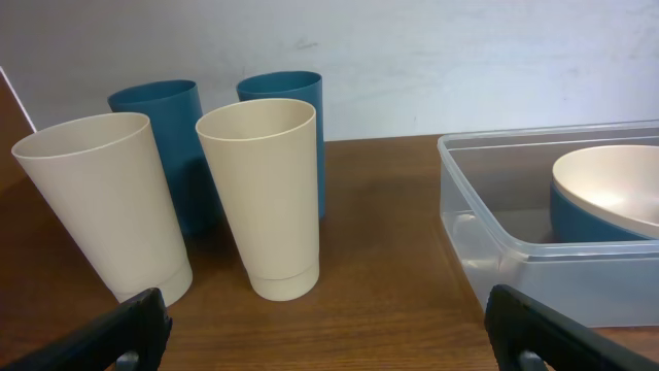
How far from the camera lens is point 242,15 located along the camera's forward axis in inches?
20.58

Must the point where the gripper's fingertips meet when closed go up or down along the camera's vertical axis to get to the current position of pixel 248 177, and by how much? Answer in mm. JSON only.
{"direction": "up", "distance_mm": 40}

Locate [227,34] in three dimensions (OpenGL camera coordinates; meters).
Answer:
(-0.168, 0.245, -0.537)

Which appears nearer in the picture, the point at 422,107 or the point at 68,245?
the point at 68,245

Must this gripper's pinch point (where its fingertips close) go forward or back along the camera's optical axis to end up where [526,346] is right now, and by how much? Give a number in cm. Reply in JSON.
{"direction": "back", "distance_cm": 1.7}

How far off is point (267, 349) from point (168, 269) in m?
0.12

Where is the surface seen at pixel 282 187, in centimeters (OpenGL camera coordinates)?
(-3.4, 0.0, -23.9)

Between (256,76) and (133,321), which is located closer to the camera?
(133,321)

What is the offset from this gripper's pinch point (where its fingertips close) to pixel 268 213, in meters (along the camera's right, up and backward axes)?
(-0.046, 0.013, -0.153)

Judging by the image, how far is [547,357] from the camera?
0.07 m

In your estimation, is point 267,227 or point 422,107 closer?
point 267,227

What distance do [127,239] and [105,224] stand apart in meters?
0.02

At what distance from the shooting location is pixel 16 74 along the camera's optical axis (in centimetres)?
57.6

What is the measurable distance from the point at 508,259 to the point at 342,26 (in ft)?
1.45

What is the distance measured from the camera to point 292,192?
0.25 m

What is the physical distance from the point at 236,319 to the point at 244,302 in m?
0.02

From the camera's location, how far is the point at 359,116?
1.989ft

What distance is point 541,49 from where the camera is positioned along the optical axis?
543 mm

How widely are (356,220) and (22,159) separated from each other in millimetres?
308

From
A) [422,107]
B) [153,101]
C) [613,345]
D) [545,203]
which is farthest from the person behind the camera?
[422,107]

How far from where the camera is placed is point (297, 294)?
1.021ft

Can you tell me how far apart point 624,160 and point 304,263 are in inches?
13.70

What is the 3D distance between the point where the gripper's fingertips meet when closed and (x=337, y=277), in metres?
0.24

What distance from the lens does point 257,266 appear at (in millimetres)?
290

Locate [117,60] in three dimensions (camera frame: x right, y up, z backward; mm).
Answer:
(-361, 213, -560)

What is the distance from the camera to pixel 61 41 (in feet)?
1.79

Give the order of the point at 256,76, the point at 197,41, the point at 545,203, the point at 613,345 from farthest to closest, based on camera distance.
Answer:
the point at 197,41
the point at 545,203
the point at 256,76
the point at 613,345
